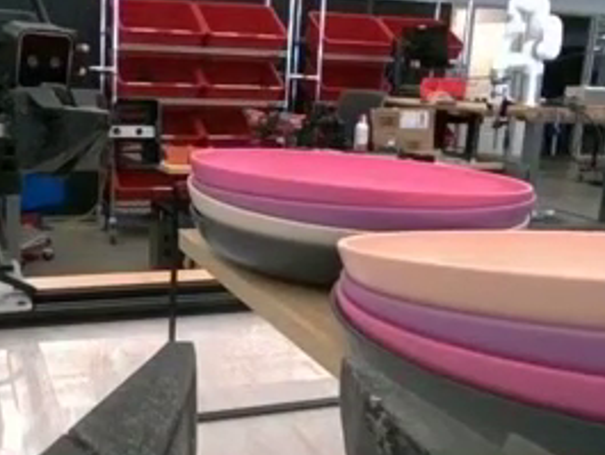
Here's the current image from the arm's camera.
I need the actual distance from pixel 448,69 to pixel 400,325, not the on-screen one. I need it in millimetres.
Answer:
Around 4375 millimetres, point to point.
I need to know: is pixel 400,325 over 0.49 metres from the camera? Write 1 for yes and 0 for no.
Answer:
0
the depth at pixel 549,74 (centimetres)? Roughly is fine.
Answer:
About 367 centimetres from the camera.
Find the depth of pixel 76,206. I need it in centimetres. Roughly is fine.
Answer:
I'd estimate 359 centimetres.
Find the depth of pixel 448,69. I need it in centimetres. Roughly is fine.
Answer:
I'd say 443 centimetres.
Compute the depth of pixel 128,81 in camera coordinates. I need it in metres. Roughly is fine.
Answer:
About 3.63 metres.
